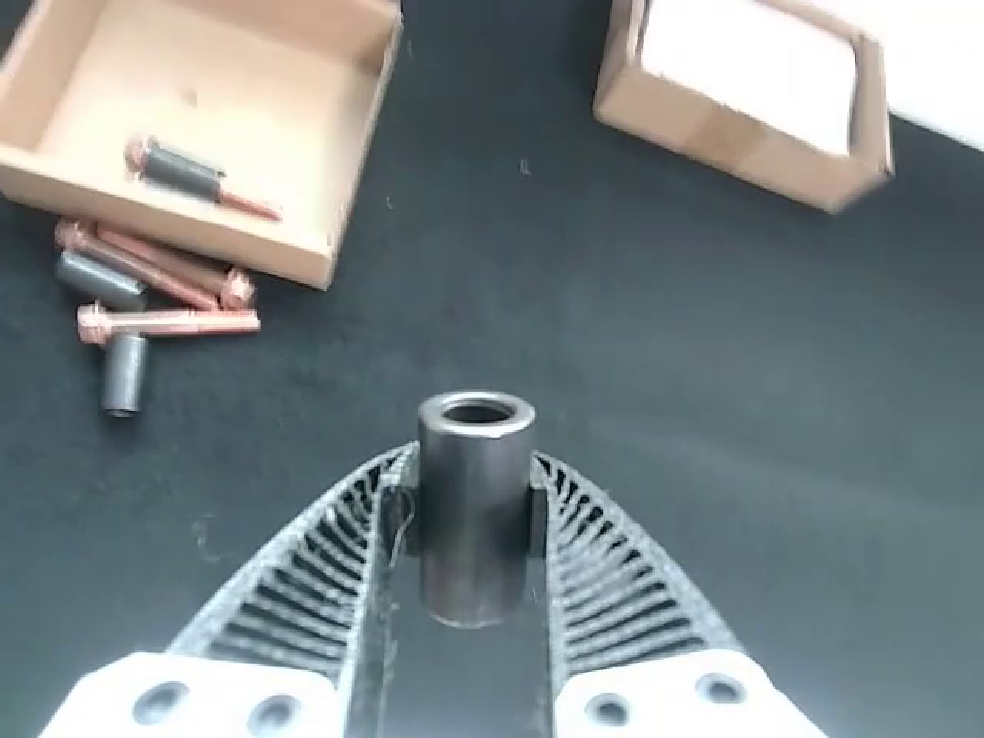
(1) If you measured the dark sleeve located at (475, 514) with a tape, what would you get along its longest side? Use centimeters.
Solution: I'd put the dark sleeve located at (475, 514) at 4.2 cm.
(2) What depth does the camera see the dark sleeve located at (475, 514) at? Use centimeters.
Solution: Close to 11.7 cm.
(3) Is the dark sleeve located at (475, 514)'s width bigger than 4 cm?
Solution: No.
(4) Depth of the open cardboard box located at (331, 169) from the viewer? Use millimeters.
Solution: Estimated at 383 mm.
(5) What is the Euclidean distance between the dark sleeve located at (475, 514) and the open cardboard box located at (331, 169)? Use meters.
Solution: My estimate is 0.307 m.
